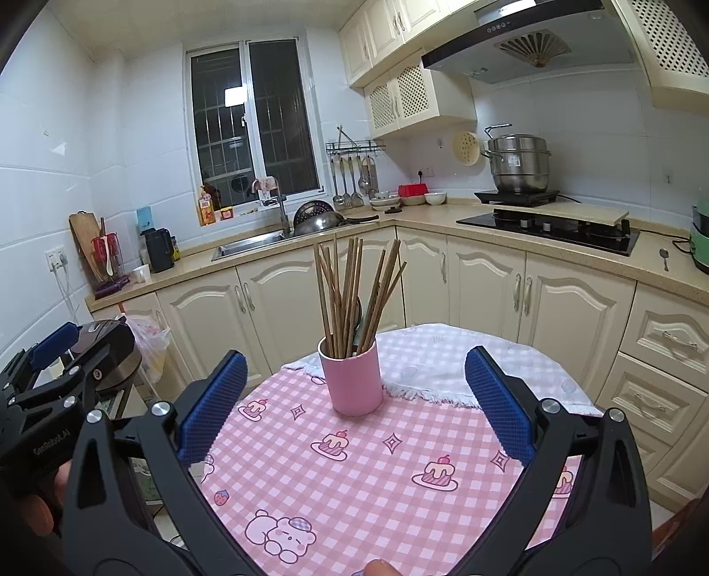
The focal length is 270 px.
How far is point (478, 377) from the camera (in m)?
0.098
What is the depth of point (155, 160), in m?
1.269
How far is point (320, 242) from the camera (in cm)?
131.4
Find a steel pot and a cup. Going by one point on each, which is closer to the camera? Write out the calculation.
Steel pot: pixel (518, 157), depth ≈ 87.3 cm
Cup: pixel (353, 380), depth ≈ 34.0 cm
Depths: 34.0 < 87.3
Closer to the camera: cup
